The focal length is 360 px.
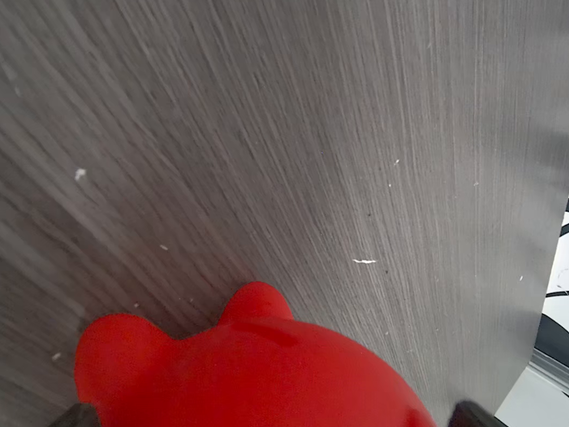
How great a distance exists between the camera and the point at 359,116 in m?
0.170

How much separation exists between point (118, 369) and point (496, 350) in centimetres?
57.9

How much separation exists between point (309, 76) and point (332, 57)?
0.53 inches

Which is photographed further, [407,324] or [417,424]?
[407,324]

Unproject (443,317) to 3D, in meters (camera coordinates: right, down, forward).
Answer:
(0.144, 0.089, 0.338)

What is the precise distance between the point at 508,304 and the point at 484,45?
0.379 metres

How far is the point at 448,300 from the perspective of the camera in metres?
0.334

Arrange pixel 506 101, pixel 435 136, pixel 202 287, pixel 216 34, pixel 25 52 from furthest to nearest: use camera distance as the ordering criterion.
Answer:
pixel 506 101, pixel 435 136, pixel 202 287, pixel 216 34, pixel 25 52

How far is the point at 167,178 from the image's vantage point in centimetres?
11.7

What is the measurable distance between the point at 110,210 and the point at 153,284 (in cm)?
3.1

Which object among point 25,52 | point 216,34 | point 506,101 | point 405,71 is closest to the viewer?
point 25,52

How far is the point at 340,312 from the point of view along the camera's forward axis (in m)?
0.217

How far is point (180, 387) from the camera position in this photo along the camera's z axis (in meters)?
0.085

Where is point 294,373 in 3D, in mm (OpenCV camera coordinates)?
(2, 35, 84)

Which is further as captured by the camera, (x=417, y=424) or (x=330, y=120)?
(x=330, y=120)

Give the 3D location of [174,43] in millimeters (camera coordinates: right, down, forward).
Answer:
(-32, -46, 105)

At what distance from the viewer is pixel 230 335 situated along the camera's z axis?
0.320ft

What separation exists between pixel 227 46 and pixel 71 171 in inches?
2.34

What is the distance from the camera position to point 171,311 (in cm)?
13.5

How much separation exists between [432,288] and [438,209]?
2.89 inches

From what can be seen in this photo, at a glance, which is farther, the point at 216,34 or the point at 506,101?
the point at 506,101

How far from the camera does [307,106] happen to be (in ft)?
0.481

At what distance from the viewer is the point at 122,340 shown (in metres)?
0.108
